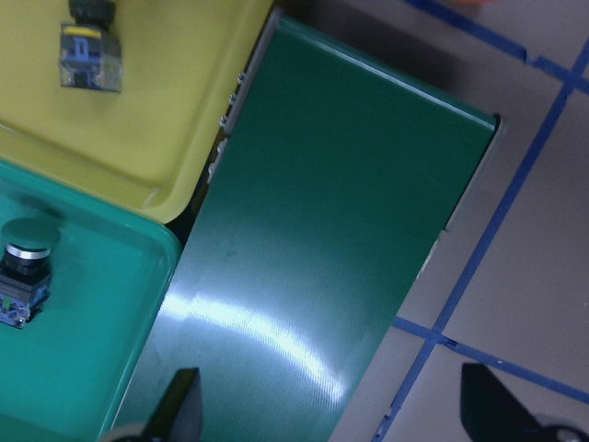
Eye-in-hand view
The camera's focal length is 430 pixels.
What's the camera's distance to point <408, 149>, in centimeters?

26.9 centimeters

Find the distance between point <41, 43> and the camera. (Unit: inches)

12.2 inches

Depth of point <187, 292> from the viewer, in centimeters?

28.6 centimeters

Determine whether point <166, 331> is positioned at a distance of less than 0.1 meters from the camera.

no

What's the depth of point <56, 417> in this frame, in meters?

0.381 meters

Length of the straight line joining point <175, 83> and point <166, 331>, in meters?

0.181 meters

